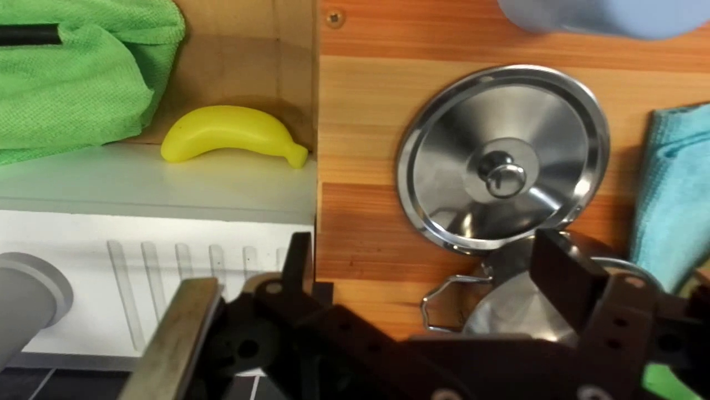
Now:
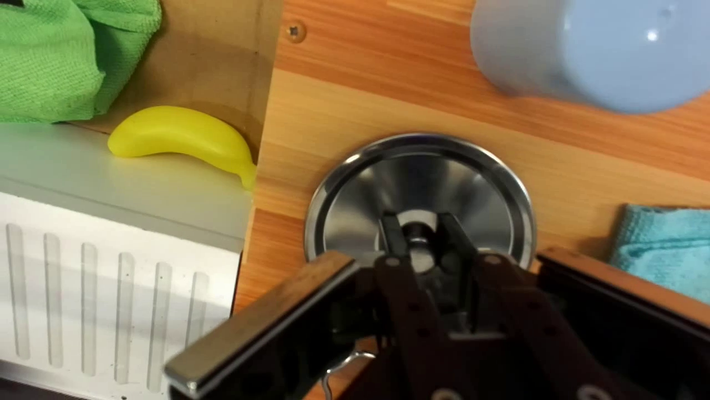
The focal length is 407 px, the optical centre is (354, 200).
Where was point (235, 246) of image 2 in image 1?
[307, 220]
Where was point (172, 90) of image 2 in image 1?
[205, 91]
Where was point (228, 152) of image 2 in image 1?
[269, 137]
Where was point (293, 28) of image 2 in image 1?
[333, 15]
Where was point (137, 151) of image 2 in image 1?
[188, 154]
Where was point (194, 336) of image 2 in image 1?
hidden
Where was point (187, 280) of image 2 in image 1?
[271, 257]
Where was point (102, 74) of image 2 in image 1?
[152, 91]
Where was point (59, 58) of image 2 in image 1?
[110, 83]
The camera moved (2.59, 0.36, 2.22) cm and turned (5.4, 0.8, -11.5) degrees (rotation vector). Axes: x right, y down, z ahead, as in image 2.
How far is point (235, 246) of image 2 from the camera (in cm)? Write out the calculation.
Same point in image 1: (307, 220)
Lens distortion: small
With the camera's turn undone = (307, 220) rotated by (-5.4, -0.8, 11.5) degrees = (294, 248)
Parallax in x = 294 − 235 = 59 px
Pixels from centre = 294 − 354 = -60 px
Depth = (focal length × move right − pixels from centre × move ahead) ÷ parallax = (407 × 2.59 − (-60) × 2.22) ÷ 59 = (1054.13 − (-133.2)) ÷ 59 = 1187.33 ÷ 59 = 20.1 cm
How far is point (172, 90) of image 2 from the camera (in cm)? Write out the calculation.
Same point in image 1: (205, 91)
Lens distortion: small
With the camera's turn undone = (205, 91) rotated by (-5.4, -0.8, 11.5) degrees = (223, 103)
Parallax in x = 223 − 172 = 51 px
Pixels from centre = 223 − 354 = -131 px
Depth = (focal length × move right − pixels from centre × move ahead) ÷ parallax = (407 × 2.59 − (-131) × 2.22) ÷ 51 = (1054.13 − (-290.82)) ÷ 51 = 1344.95 ÷ 51 = 26.4 cm
